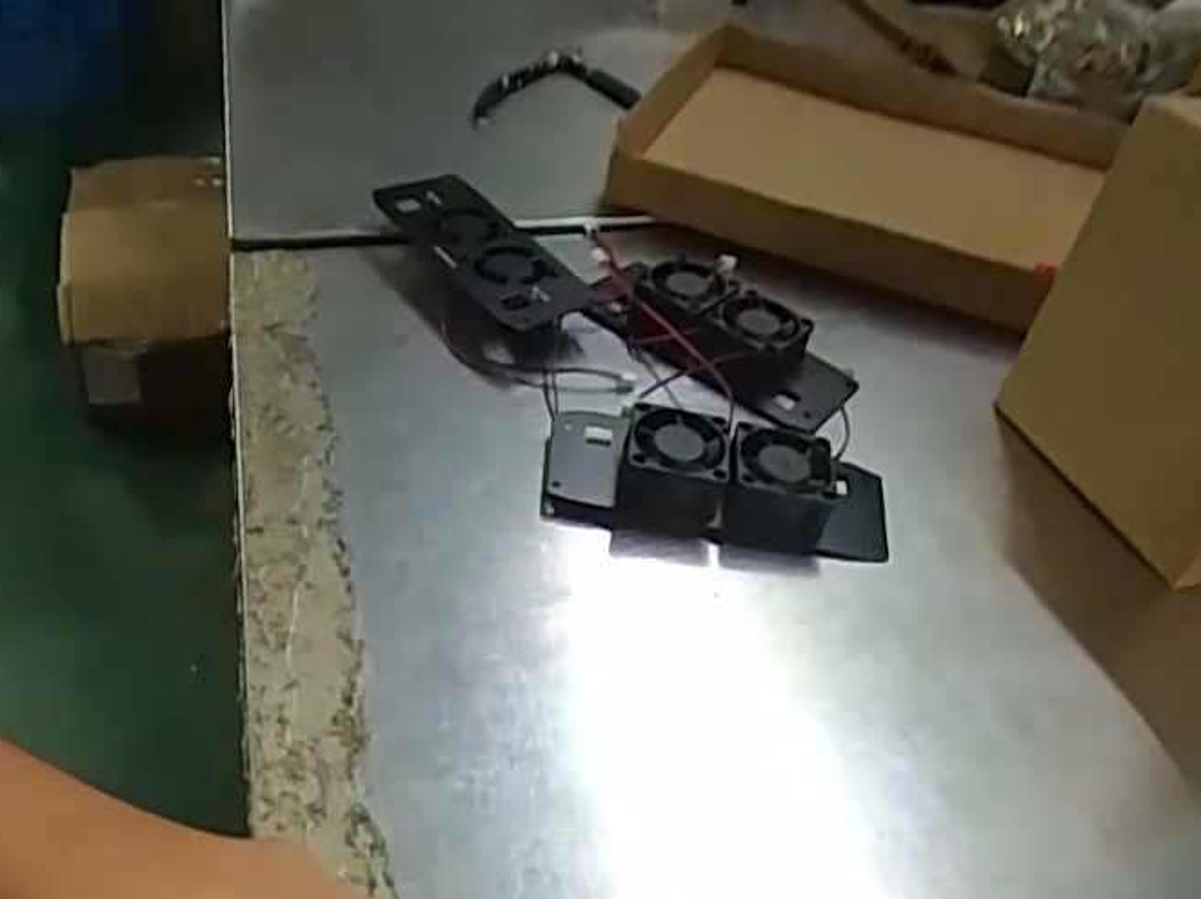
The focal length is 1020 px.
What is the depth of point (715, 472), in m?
0.404
